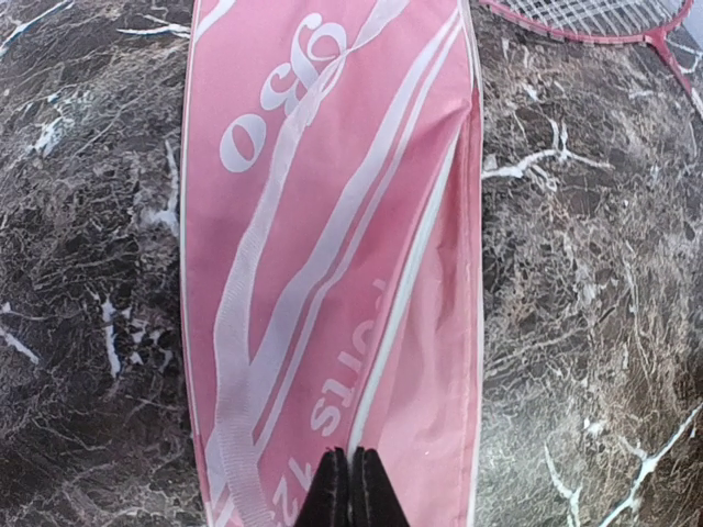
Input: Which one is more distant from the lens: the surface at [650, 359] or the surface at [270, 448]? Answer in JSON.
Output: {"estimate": "surface at [650, 359]"}
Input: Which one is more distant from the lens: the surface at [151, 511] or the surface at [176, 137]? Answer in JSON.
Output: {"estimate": "surface at [176, 137]"}
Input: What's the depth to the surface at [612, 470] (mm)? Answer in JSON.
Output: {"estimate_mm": 166}
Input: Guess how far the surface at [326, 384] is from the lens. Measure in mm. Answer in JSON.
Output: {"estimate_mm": 167}
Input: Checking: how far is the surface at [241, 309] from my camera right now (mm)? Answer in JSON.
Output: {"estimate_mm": 172}
